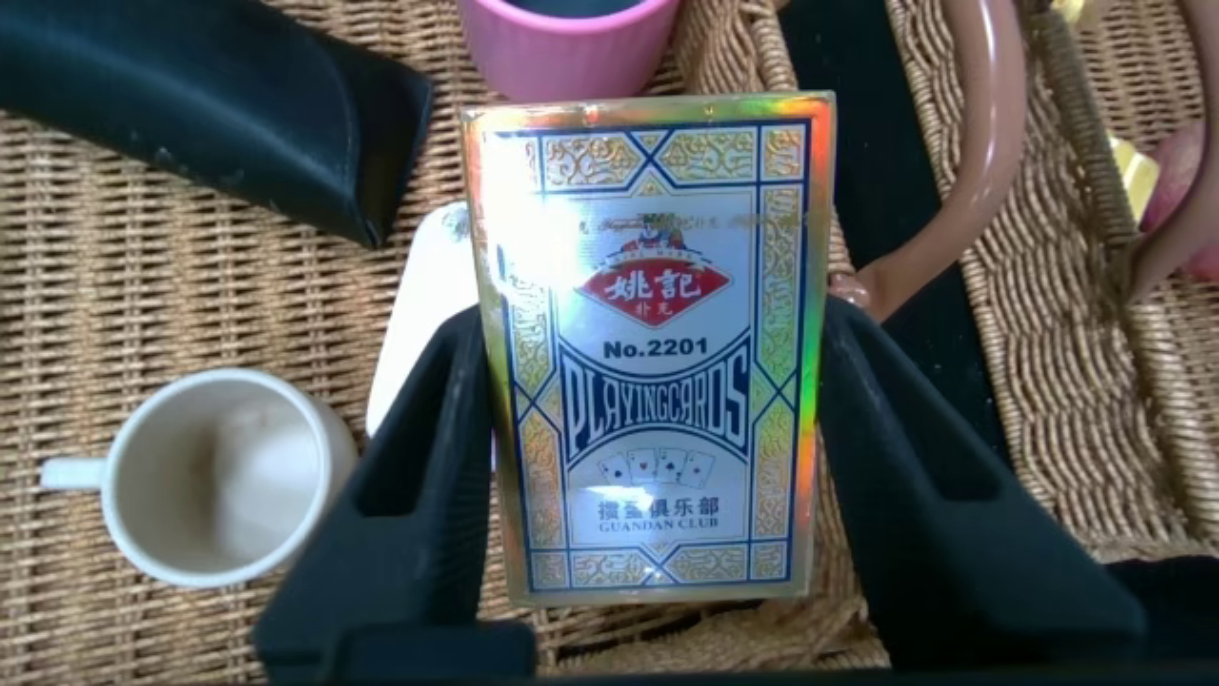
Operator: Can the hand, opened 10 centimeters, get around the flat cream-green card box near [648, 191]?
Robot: Yes.
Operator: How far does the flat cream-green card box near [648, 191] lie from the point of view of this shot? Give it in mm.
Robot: ~103 millimeters.
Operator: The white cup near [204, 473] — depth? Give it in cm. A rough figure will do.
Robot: ~19 centimeters.
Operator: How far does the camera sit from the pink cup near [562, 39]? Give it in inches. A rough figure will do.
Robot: ~8 inches.
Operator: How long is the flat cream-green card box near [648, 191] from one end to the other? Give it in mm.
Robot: ~94 millimeters.
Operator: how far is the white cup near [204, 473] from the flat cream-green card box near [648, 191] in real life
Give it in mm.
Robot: ~168 millimeters.
